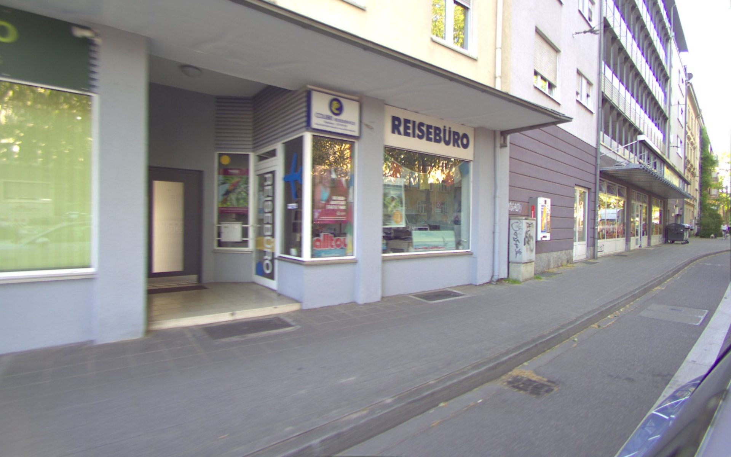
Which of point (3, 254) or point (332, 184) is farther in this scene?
point (332, 184)

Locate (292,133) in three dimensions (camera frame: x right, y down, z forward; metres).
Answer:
(-1.05, -1.34, 5.83)

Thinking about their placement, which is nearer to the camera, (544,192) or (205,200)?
(205,200)

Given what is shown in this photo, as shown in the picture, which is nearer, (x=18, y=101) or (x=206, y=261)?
(x=18, y=101)

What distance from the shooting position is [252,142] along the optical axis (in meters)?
7.20

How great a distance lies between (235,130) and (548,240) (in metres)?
8.31

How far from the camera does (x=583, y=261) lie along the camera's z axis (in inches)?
479

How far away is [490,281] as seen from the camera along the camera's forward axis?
7896mm

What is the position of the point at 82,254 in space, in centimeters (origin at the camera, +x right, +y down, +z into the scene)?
(-322, 33, 439)

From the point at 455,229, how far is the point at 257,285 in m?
4.01

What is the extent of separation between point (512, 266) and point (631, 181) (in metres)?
13.3

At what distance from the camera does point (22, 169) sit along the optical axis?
4073 mm

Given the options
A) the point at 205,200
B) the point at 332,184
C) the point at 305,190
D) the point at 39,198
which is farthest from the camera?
the point at 205,200

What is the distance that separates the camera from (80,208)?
4353 millimetres

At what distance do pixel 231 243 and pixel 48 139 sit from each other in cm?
440

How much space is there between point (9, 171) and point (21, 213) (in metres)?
0.43

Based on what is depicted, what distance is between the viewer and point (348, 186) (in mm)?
6035

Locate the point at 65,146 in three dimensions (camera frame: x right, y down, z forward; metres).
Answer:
(-3.34, -0.85, 4.28)

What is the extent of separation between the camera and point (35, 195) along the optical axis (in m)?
4.14

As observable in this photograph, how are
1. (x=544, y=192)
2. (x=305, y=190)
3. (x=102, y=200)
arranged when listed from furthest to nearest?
(x=544, y=192), (x=305, y=190), (x=102, y=200)

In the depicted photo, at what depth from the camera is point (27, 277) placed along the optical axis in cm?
364

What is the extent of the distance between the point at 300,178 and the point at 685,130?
41890mm

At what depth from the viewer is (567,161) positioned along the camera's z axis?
1117cm
